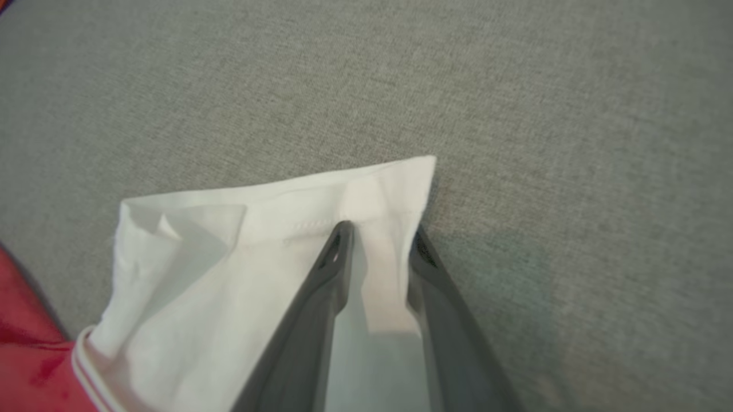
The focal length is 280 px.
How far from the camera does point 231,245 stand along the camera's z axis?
102mm

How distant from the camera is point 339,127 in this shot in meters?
0.109

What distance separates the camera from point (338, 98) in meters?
0.113

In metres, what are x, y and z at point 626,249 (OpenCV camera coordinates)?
(0.079, 0.014, 0.083)

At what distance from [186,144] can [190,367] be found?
0.088 meters

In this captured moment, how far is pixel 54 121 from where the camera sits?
0.481 feet

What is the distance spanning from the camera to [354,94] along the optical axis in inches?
4.41

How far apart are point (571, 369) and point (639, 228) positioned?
0.156 feet

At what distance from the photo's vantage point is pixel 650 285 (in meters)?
0.079

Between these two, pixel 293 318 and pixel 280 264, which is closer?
pixel 293 318

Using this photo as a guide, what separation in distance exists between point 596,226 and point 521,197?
0.92 inches

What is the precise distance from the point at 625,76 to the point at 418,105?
0.239 feet

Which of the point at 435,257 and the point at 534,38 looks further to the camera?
the point at 534,38

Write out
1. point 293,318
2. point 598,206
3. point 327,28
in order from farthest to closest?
point 327,28 → point 598,206 → point 293,318

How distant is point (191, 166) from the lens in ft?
0.388

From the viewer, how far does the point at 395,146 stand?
103 mm

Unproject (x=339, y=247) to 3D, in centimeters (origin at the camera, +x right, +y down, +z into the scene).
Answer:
(-0.8, 1.3, 8.4)

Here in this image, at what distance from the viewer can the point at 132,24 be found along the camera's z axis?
5.97 inches

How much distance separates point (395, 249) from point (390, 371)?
3.7cm

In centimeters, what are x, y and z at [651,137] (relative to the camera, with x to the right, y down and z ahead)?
(9.4, -2.2, 8.9)

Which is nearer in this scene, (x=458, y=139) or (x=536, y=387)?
(x=536, y=387)

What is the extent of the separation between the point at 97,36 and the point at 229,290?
0.180 metres

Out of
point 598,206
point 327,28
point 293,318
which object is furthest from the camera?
point 327,28
